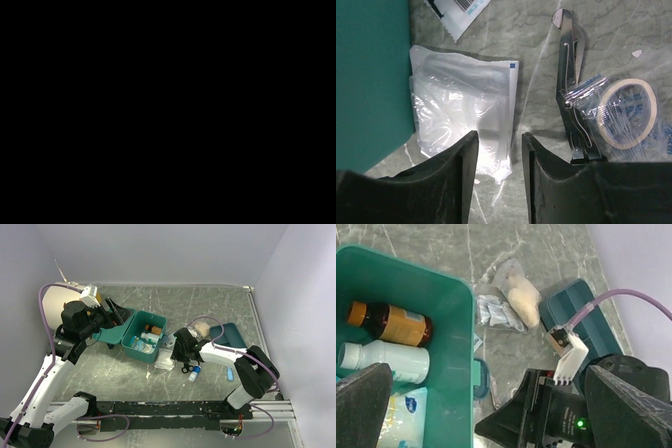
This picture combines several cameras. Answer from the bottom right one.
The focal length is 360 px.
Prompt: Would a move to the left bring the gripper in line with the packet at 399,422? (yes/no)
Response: yes

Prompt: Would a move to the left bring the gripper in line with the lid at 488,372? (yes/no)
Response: yes

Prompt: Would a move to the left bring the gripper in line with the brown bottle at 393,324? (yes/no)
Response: yes

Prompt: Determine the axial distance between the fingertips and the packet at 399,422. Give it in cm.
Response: 9.6cm

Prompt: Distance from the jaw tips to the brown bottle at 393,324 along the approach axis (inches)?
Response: 7.7in

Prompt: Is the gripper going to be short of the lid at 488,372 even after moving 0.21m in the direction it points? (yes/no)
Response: no

